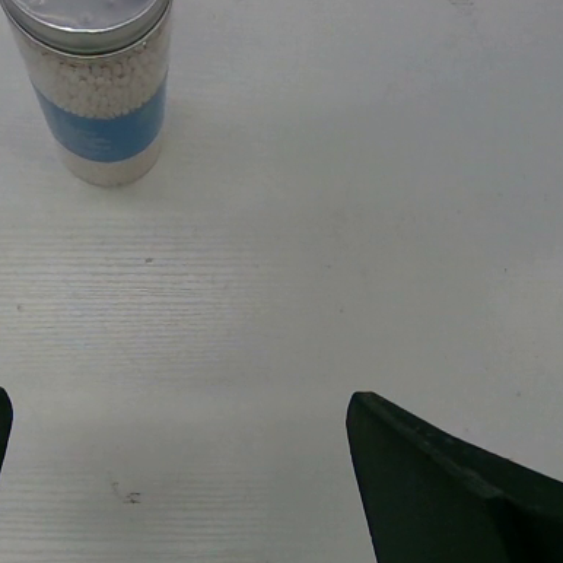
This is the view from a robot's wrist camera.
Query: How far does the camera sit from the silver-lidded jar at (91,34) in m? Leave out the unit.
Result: 0.17
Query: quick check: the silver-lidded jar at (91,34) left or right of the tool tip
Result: left
